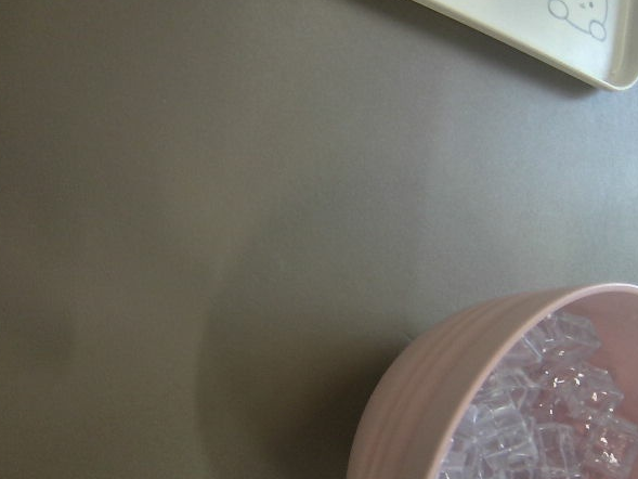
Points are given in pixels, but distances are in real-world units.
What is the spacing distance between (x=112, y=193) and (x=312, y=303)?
10.7 centimetres

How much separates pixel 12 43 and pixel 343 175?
151 millimetres

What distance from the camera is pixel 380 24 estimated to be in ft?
0.875

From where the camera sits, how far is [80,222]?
0.659 ft

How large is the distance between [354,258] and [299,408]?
8.0cm

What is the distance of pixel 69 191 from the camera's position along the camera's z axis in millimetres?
199

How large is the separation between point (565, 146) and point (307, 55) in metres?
0.197

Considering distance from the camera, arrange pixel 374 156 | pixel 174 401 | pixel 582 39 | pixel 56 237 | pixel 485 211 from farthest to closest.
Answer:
1. pixel 582 39
2. pixel 485 211
3. pixel 374 156
4. pixel 174 401
5. pixel 56 237

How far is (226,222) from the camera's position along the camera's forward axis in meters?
0.230

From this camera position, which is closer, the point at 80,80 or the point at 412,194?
the point at 80,80

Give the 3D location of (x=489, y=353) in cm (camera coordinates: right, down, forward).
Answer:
(6.4, 4.3, 19.0)

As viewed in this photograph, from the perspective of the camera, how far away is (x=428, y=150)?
11.19 inches

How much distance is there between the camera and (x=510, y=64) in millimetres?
313

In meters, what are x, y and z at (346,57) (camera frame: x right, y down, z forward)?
(0.014, -0.092, 0.257)

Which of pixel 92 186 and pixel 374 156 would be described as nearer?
pixel 92 186

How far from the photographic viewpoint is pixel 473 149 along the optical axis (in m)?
0.300

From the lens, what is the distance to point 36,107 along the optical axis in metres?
0.192

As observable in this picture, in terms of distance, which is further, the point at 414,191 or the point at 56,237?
the point at 414,191

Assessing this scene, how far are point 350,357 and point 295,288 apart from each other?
5.0 centimetres

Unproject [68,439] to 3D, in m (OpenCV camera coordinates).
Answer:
(-0.101, 0.081, 0.201)

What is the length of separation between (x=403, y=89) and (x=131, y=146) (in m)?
0.146

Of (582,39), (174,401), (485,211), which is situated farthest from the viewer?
(582,39)

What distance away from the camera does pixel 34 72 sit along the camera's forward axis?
191 millimetres
